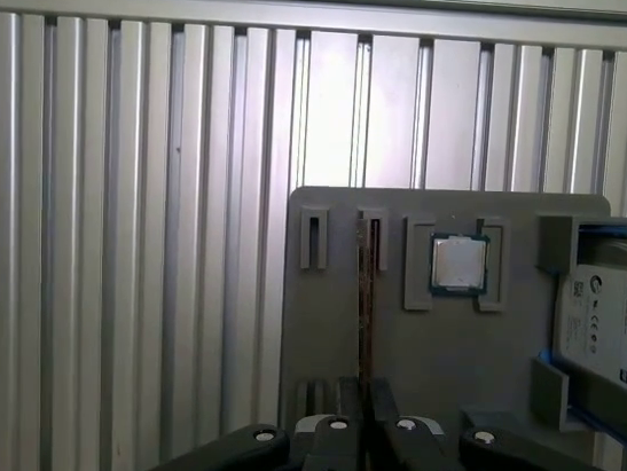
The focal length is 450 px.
Q1. If you measured straight from the table @ (133, 258) to the parts holder @ (330, 326) with a ruler, what would you get? (Unit: cm) Number only.
A1. 13.5

Q2. Please estimate how far the point at (157, 147) lies from the square silver chip @ (459, 263). (Unit: cm) Number only.
A2. 20.3

Q3. What's the range from the camera to the square silver chip @ (459, 263)? (Unit: cm) Number only.
A3. 27.4

Q4. The point at (302, 448) vs the parts holder @ (330, 326), which is nearer the lens?
A4. point at (302, 448)

Q5. I'd like the distance from the camera to the table @ (133, 258). (Unit: cm) Number only.
A5. 29.7

